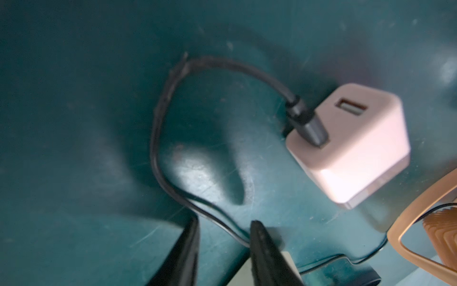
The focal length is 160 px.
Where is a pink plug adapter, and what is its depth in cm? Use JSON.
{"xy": [364, 156], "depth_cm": 6.7}
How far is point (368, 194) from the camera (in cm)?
8.2
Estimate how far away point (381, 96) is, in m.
0.062
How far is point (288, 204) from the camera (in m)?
0.117
